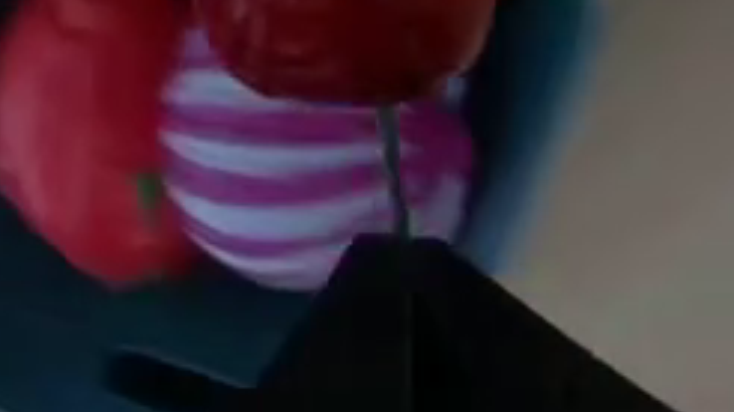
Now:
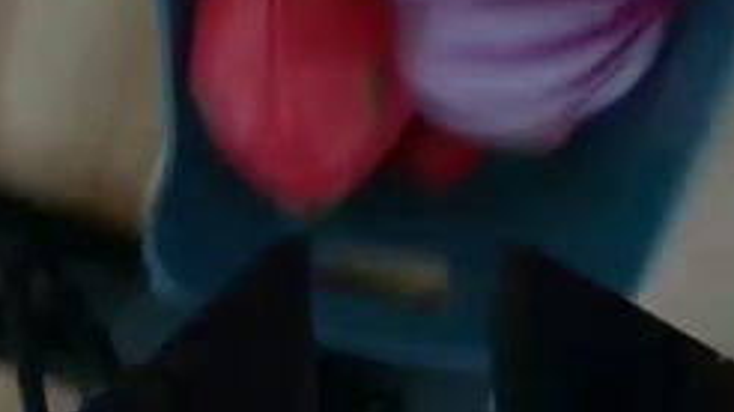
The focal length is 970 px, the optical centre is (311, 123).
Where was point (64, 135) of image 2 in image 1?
out of view
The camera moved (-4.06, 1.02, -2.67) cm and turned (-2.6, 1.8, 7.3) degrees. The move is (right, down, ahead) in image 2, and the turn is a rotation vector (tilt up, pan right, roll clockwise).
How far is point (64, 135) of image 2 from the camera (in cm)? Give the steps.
In image 1: out of view, so can't triangulate
Depth ≈ 28.2 cm
